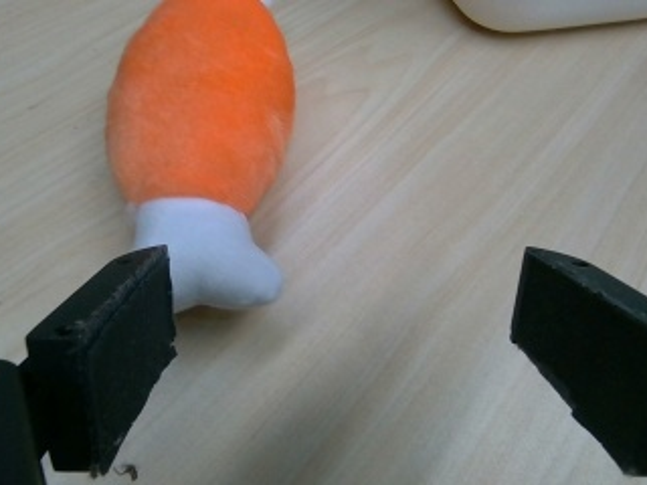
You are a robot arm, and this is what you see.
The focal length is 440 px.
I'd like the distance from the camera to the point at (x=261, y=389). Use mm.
150 mm
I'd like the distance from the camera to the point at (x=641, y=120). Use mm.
237 mm
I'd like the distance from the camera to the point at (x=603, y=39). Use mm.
271 mm
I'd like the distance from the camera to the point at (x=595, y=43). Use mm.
268 mm
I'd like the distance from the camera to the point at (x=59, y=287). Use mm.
162 mm
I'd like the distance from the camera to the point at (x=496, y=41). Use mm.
262 mm
